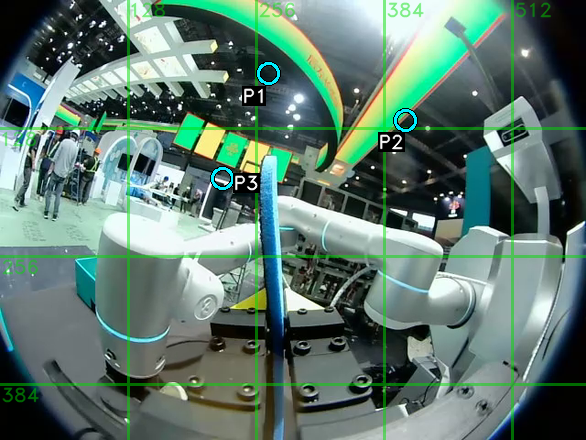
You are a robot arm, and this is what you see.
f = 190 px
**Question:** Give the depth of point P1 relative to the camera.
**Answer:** 4.20 meters.

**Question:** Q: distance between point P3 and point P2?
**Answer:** 6.37 meters.

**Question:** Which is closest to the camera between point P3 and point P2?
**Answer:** Point P2.

